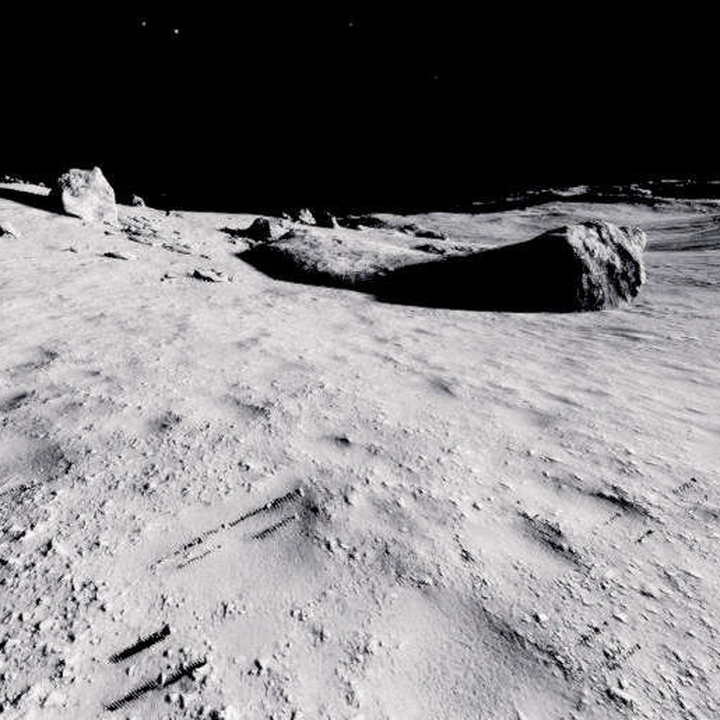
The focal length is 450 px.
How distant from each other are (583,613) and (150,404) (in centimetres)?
507

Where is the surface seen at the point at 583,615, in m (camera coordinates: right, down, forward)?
(1.41, 1.60, 2.89)

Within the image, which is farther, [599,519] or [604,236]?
[604,236]

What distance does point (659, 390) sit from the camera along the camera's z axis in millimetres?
8247

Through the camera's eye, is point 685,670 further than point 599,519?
No

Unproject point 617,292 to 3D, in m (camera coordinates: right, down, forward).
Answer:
(15.27, -4.02, 25.93)

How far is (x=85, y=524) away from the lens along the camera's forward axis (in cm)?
345

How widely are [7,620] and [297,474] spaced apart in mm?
2212

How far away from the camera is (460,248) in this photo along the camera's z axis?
4287 cm

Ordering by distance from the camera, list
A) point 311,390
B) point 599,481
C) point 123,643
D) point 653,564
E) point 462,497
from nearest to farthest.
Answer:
point 123,643 < point 653,564 < point 462,497 < point 599,481 < point 311,390

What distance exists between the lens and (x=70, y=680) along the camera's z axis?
233cm

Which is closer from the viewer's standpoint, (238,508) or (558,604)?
(558,604)

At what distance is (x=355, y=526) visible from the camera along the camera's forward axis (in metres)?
3.64

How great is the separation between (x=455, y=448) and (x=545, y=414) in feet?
6.79

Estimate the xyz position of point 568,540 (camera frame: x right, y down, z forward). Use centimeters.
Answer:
(166, 142, 362)

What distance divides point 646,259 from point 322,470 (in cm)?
5535

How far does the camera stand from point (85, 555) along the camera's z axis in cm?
315

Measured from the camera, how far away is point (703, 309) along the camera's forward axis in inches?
940

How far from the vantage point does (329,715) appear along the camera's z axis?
88.1 inches

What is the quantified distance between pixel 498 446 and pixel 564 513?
131 centimetres

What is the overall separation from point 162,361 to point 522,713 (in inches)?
273

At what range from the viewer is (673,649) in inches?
106

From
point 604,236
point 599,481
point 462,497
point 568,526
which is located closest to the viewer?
point 568,526
